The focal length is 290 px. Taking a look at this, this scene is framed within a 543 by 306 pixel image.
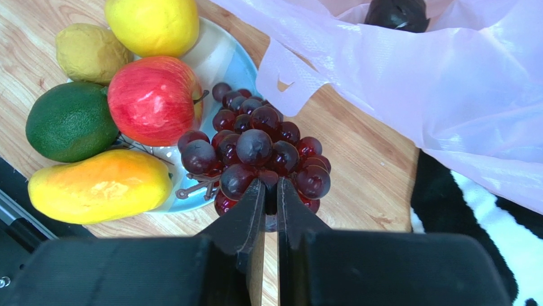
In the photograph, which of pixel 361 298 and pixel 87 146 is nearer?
pixel 361 298

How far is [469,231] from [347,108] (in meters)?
0.17

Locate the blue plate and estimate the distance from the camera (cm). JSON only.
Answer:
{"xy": [222, 56], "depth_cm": 30.3}

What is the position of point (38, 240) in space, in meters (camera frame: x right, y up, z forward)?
(-0.245, -0.091, 0.299)

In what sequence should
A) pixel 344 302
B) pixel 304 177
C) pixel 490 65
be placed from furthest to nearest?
pixel 490 65 > pixel 304 177 > pixel 344 302

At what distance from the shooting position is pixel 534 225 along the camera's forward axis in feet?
0.89

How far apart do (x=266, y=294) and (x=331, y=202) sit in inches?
4.58

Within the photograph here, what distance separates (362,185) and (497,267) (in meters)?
0.14

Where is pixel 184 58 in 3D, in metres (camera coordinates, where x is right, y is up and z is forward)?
(-0.091, 0.099, 0.304)

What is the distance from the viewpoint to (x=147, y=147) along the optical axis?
11.71 inches

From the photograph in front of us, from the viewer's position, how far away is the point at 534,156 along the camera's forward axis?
0.18 metres

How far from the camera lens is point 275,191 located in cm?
12.9

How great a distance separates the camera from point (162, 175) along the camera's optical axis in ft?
0.86

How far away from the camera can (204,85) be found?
302 mm

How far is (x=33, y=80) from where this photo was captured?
308 millimetres

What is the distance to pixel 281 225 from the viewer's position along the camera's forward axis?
88mm

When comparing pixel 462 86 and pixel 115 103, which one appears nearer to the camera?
pixel 462 86

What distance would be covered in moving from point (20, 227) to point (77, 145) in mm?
140
